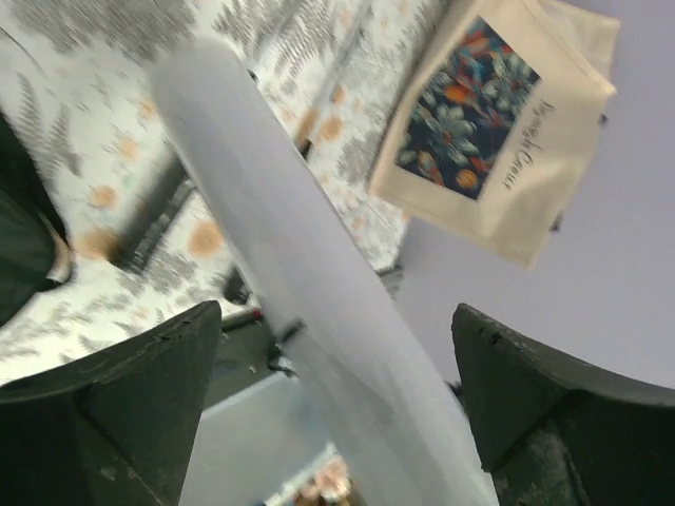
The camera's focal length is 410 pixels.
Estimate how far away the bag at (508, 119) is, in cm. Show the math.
Actual span ≈ 25.5 cm
Opposite edges: (416, 73), (590, 160)
Span in pixels = √((590 - 416)² + (160 - 73)²) = 195 px
Distance = focal length × actual span / span in pixels = 410 × 25.5 / 195 = 53.6 cm
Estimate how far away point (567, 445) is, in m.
0.07
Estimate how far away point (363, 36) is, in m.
0.47
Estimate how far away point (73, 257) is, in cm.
31.7
